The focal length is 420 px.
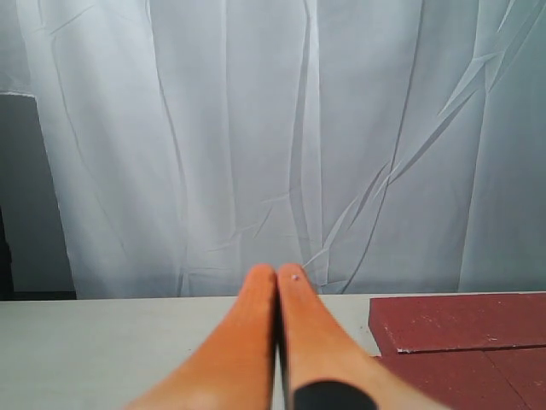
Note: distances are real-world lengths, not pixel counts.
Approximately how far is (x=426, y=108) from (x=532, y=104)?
0.559 feet

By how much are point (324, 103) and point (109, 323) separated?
483 millimetres

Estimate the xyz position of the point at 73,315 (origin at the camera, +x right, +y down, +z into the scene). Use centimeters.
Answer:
(-31.6, 20.7, 67.8)

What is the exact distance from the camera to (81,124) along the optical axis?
0.668 meters

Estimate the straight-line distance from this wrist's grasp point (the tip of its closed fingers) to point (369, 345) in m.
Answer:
0.560

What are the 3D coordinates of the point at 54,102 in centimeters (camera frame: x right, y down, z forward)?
(-33.7, -12.9, 65.8)

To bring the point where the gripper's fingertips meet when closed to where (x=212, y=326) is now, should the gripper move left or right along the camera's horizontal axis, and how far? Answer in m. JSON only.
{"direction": "left", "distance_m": 0.093}

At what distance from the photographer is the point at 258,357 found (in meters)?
0.073

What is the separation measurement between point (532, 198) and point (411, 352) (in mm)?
376

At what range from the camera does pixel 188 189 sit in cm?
70.5

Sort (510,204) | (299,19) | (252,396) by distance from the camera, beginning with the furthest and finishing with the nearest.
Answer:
1. (510,204)
2. (299,19)
3. (252,396)

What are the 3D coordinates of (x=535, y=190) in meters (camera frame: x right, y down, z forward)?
(0.449, 0.007, 0.724)

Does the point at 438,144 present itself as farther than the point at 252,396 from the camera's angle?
Yes

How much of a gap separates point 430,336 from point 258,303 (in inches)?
21.99

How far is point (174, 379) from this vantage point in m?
0.066

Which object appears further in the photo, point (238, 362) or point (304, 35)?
point (304, 35)

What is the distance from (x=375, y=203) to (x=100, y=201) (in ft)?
1.534

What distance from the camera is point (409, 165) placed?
0.707 meters

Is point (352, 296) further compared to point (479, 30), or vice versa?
point (352, 296)

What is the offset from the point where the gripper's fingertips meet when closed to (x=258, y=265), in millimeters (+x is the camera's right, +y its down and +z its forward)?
(-26, 110, 633)

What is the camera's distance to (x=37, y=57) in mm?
637

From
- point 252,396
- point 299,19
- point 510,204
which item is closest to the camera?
point 252,396

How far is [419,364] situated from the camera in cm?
52.2

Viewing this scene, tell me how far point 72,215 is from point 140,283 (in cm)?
16.5

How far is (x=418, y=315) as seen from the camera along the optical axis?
0.619 metres

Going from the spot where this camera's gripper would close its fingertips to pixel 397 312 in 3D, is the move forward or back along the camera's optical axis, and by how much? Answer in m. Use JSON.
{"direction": "forward", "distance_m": 0.506}

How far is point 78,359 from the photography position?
1.915 feet
